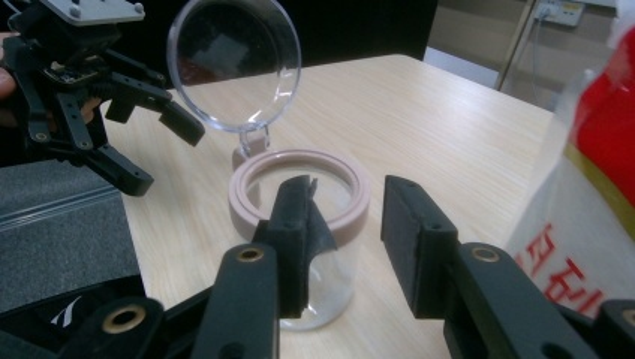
Q1. distance from the jar at 348,195 to point 102,269? Tell me briefly.
A1. About 103.9 cm apart.

Q2. Now determine: point 156,133 or the jar at 348,195, which is farther from the camera? Tell me briefly.
A2. Farther: point 156,133

Q3. I'd like the distance from the camera to point 74,139. Tell me briefly.
A3. 20.9 cm.

Q4. Please determine whether point 337,278 is closer to the camera than point 87,177.
A4. Yes.

Q5. Nearer to camera: point 360,27, or point 339,198? Tell me briefly.
A5. Point 339,198 sits closer.

